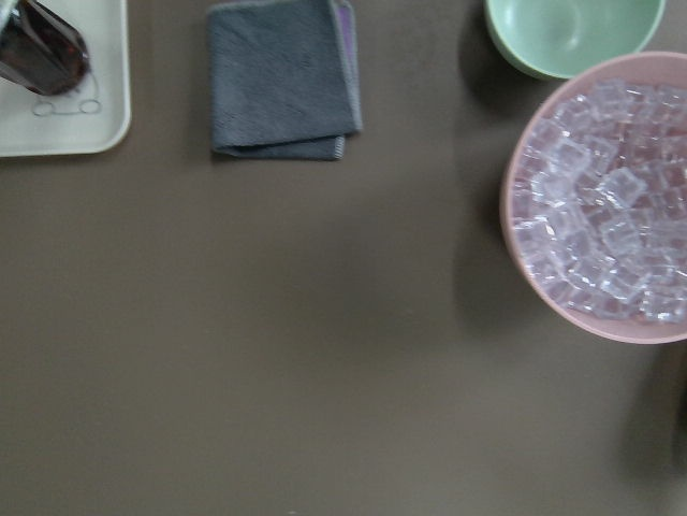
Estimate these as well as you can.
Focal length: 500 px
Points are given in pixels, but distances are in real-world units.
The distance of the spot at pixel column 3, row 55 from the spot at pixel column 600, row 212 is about 454 mm.
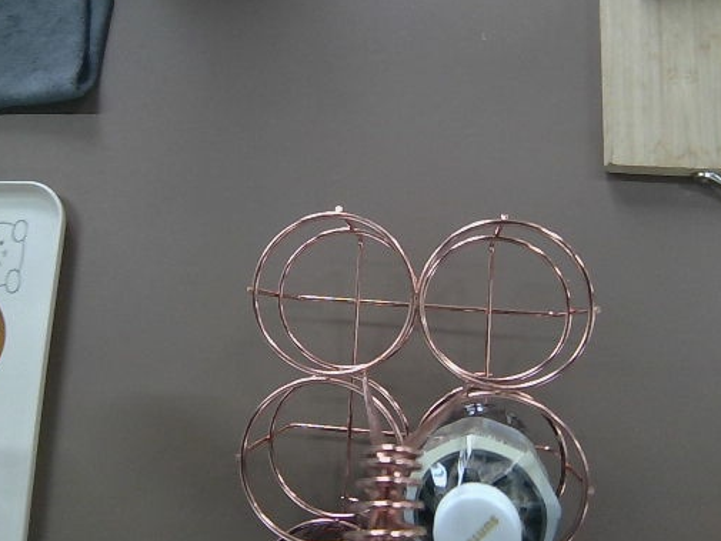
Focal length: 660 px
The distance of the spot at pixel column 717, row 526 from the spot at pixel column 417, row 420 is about 201 mm.
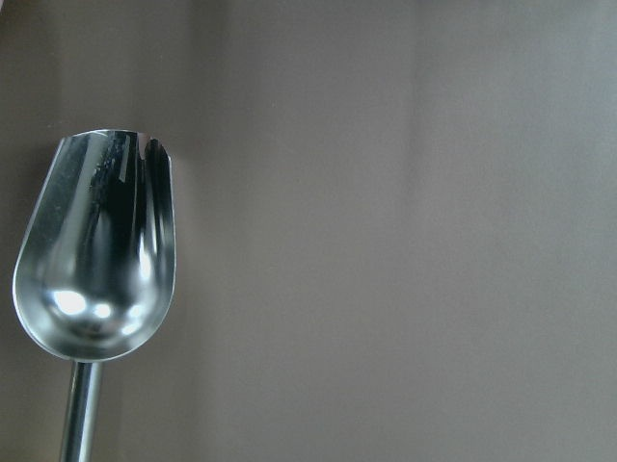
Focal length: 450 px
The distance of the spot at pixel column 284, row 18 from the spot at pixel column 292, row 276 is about 180 mm.
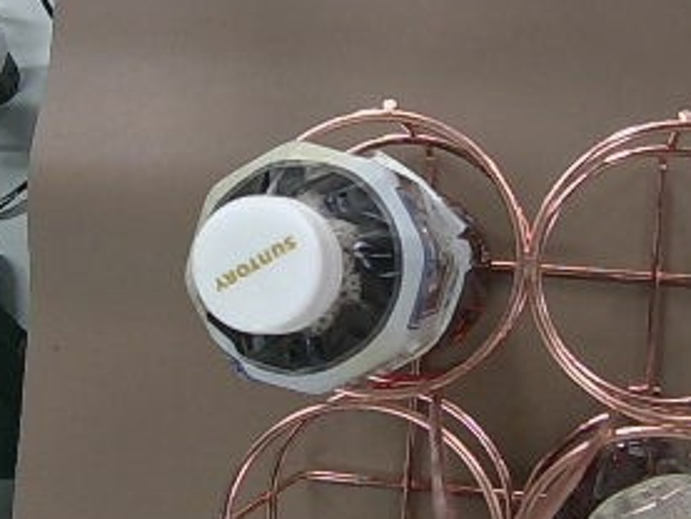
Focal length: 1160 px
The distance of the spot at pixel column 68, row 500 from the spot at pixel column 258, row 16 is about 216 mm.
